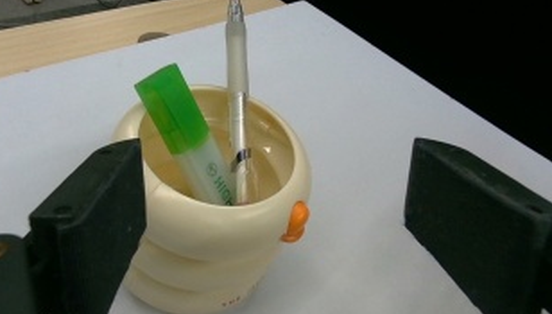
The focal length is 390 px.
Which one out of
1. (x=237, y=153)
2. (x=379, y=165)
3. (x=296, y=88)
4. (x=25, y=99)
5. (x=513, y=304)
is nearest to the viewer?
(x=513, y=304)

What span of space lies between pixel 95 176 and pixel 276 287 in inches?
7.88

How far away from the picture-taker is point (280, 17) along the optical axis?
1.701ft

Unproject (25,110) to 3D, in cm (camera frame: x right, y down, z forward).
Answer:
(-19.5, -3.6, 28.4)

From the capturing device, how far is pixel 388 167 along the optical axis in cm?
37.1

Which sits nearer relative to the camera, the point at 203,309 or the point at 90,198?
the point at 90,198

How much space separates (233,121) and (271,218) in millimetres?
61

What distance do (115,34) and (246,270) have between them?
33.8 centimetres

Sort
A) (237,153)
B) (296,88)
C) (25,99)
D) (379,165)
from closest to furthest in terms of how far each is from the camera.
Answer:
(237,153)
(25,99)
(379,165)
(296,88)

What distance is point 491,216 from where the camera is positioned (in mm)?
78

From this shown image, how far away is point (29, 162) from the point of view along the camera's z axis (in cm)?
25.6

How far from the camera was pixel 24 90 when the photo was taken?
29.5 cm

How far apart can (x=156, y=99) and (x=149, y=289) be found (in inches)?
3.99

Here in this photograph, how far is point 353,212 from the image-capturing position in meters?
0.320

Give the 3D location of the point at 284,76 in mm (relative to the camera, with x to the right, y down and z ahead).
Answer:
(8, -88, 421)

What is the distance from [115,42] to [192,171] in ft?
0.936

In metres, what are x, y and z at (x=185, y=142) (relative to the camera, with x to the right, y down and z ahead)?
(-0.045, -0.007, 0.188)

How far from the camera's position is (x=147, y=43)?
0.387 metres

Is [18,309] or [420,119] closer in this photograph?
[18,309]

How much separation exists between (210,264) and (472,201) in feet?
0.420

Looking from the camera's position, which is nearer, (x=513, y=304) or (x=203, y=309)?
(x=513, y=304)

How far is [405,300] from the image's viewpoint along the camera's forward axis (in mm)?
280

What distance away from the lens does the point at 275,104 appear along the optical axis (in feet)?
1.261
